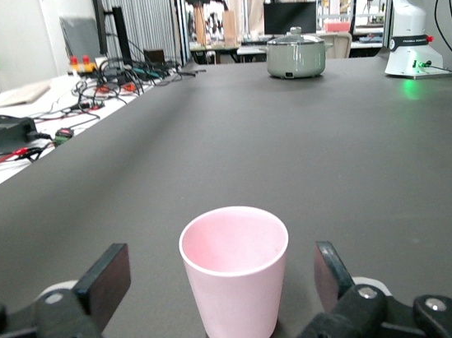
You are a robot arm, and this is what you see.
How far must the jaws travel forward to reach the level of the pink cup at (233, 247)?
94 mm
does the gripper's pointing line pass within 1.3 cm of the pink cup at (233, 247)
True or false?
False
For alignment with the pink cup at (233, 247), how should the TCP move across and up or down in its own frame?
Right by 2 mm / down by 30 mm
